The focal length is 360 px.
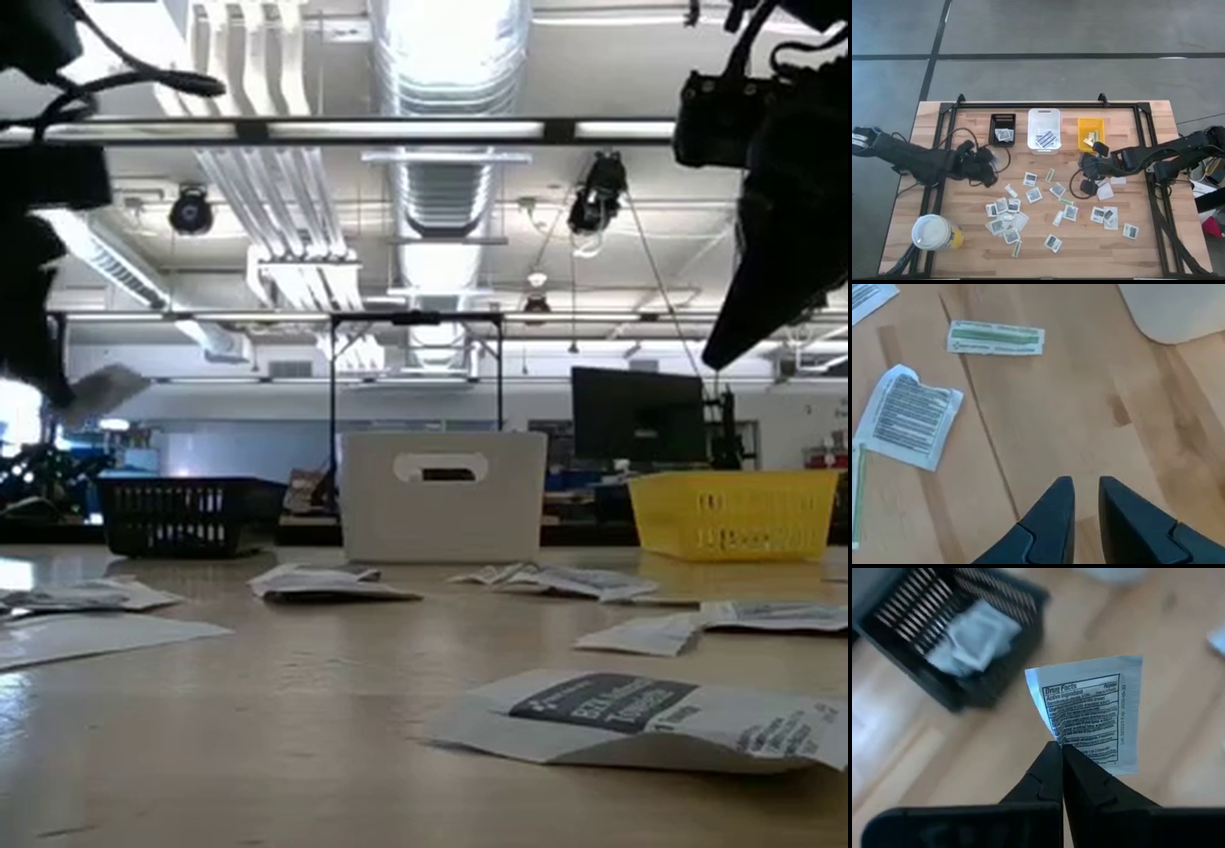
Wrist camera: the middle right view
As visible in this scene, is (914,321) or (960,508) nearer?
(960,508)

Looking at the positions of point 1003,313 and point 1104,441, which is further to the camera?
point 1003,313

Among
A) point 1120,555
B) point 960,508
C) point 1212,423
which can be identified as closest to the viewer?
point 1120,555

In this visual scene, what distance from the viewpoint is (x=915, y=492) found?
0.682 ft

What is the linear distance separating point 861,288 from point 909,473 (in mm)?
124

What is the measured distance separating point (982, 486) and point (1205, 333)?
175 mm

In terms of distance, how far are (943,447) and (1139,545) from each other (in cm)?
16.4

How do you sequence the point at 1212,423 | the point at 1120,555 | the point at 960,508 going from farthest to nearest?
the point at 1212,423 → the point at 960,508 → the point at 1120,555

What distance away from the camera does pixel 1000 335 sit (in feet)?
0.780

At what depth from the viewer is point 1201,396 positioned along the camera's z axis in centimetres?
23.6

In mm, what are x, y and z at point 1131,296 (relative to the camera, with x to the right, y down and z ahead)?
(61, -83, 239)

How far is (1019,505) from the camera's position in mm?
209

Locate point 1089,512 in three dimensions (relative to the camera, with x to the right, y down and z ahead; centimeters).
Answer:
(3.0, 5.2, 21.0)

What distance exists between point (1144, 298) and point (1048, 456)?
0.113 metres

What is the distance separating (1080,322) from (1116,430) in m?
0.077

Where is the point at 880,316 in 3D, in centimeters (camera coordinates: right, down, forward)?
(-9.9, -6.8, 23.7)

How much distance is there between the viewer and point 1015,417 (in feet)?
0.734

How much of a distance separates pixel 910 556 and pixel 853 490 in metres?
0.049

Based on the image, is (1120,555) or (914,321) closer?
(1120,555)

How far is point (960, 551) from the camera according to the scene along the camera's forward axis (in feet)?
0.657

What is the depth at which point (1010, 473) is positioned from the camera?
0.702ft

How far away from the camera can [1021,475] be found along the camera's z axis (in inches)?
8.42

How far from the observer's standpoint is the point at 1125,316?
0.249 meters
